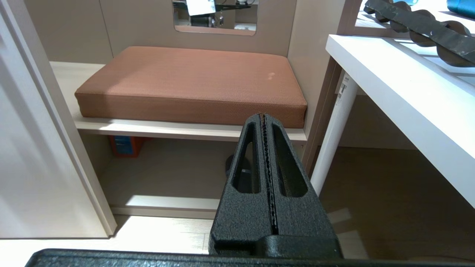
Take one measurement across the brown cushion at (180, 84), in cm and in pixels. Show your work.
Actual size ~ 65.5 cm
Endpoints: (87, 80), (301, 91)
Size in pixels = sqrt((301 - 87)**2 + (91 - 80)**2) = 214 px
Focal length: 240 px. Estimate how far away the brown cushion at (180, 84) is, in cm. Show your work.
Depth = focal length * actual size / size in pixels = 240 * 65.5 / 214 = 73.5 cm
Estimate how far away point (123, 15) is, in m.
0.960
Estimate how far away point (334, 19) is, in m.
0.527
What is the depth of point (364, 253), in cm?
86.2
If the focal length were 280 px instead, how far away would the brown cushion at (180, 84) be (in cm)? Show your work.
Depth = focal length * actual size / size in pixels = 280 * 65.5 / 214 = 85.7 cm
